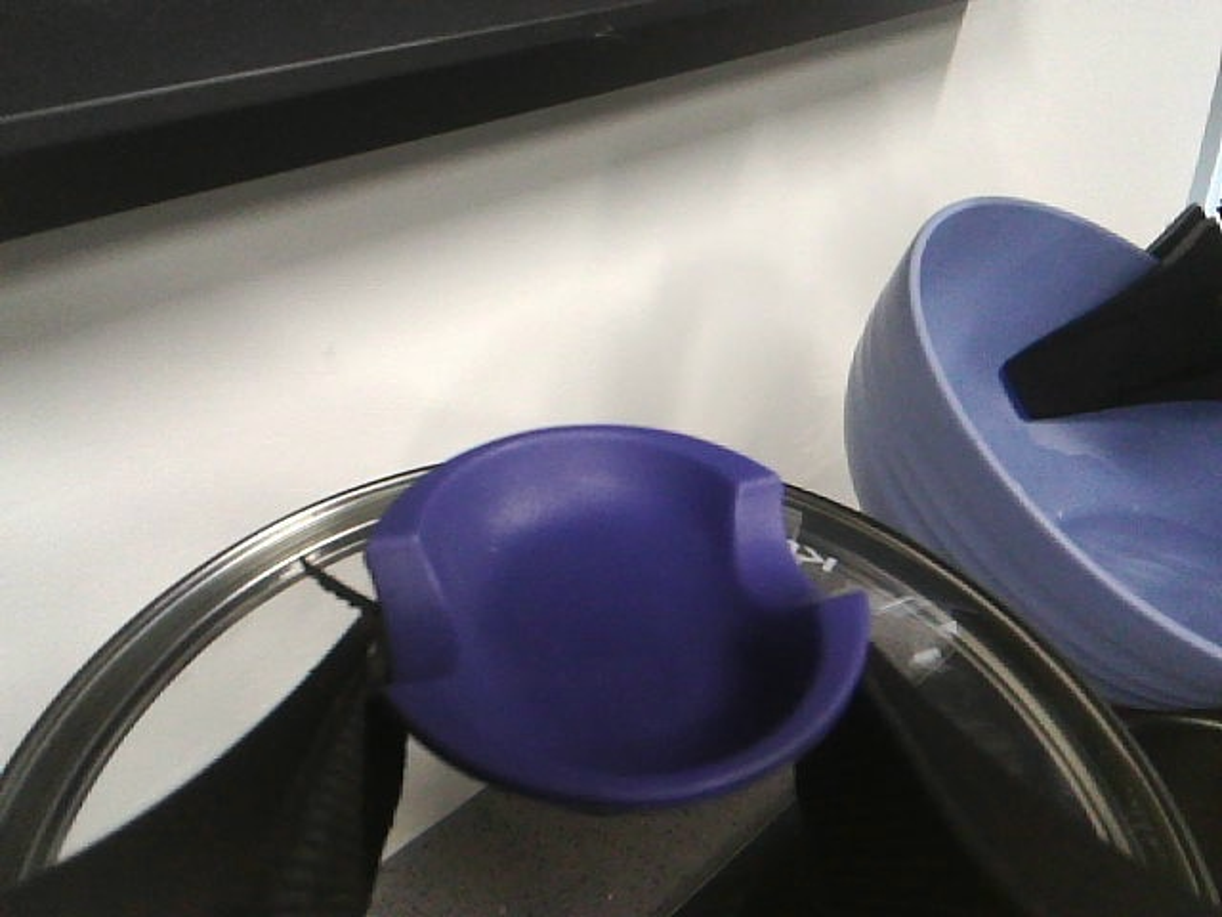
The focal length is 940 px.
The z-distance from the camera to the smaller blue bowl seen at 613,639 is 11 centimeters.
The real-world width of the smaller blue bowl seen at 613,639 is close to 5 centimeters.
